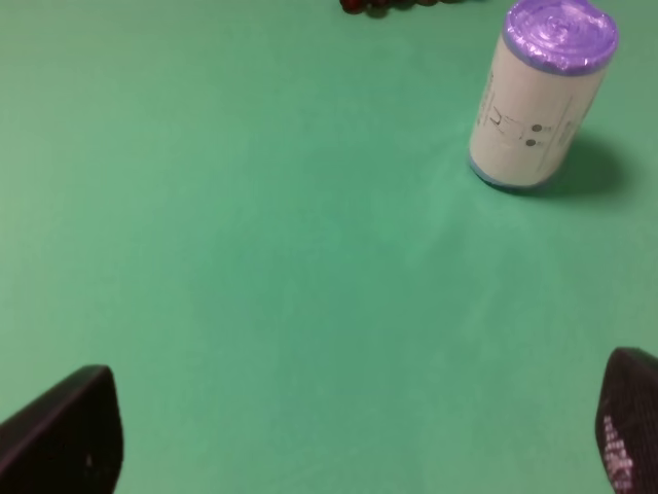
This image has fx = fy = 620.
Prompt: In this image, which is closer: the point at column 408, row 201 or the point at column 613, row 380?
Response: The point at column 613, row 380.

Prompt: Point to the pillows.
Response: Not in this picture.

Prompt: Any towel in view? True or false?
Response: False.

Prompt: Find a can and give the pixel.
Response: column 528, row 103

Prompt: Depth to the point at column 556, row 439, please. (in cm) A rough figure will do. Don't use digits.
Response: Thirty-three centimetres.

